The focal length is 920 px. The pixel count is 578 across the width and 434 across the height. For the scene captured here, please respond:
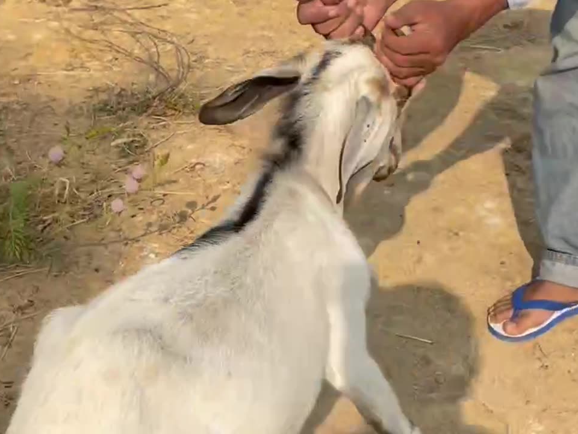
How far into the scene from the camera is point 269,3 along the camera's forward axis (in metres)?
6.04

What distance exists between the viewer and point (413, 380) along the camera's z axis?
3252 mm

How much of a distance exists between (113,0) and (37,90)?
1.28 metres

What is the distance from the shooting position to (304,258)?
104 inches

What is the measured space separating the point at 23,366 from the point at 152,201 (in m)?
1.08

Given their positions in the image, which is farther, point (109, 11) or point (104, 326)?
point (109, 11)

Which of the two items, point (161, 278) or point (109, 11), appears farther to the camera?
point (109, 11)

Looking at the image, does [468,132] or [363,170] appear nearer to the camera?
[363,170]

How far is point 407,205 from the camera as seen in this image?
4125 millimetres

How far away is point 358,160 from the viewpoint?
296 cm

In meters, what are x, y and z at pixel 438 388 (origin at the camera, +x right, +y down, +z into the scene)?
(0.52, 0.60, 3.21)

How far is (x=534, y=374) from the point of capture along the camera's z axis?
10.8 ft

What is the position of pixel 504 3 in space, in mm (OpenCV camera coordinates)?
(705, -695, 2997)

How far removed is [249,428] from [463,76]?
11.4 feet

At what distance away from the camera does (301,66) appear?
293cm

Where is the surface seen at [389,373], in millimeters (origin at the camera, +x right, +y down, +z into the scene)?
(357, 556, 3283)

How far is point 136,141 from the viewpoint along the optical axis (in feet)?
14.8

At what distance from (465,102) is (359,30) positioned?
76.3 inches

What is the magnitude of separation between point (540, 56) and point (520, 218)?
5.76 feet

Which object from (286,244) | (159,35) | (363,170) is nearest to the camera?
(286,244)

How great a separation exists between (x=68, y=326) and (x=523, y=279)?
206cm

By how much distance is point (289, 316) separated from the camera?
2458 millimetres

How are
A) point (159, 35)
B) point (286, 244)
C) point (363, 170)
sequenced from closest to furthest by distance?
point (286, 244) → point (363, 170) → point (159, 35)
